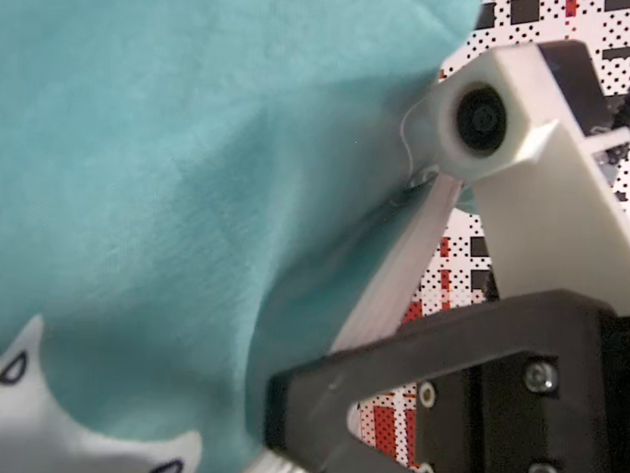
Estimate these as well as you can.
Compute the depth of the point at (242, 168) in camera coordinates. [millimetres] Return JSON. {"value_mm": 89}
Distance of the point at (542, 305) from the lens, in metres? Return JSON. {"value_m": 0.127}
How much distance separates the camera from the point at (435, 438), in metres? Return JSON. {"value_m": 0.147}
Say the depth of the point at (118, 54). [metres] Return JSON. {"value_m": 0.061}
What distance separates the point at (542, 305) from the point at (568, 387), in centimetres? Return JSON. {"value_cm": 1.8}
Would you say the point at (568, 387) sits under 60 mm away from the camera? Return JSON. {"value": false}
